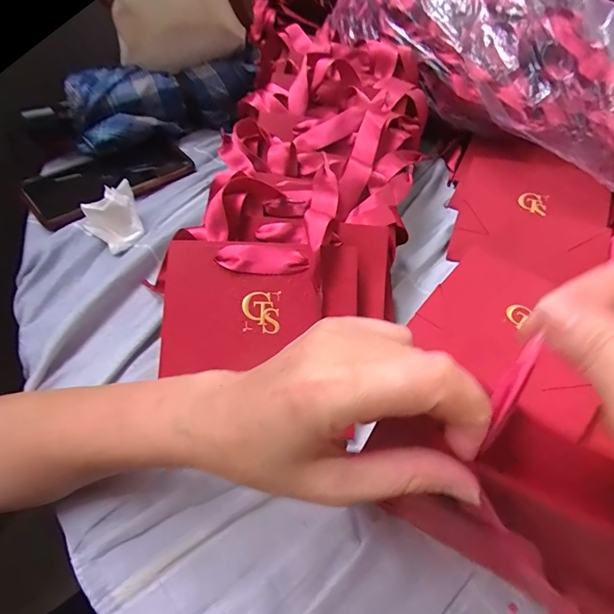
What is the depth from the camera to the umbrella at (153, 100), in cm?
46.7
